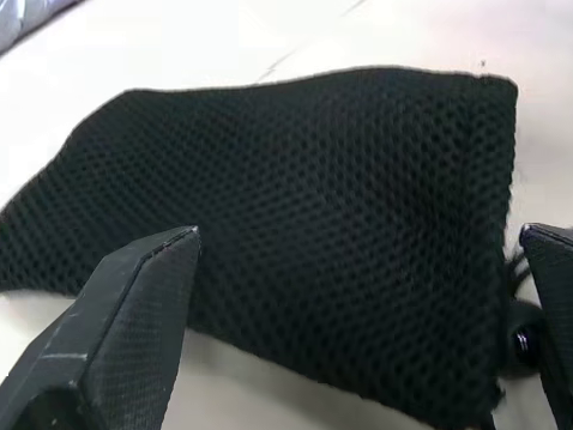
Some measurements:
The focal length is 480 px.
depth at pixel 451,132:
4 inches
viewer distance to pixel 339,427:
4 inches
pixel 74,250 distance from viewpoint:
5 inches
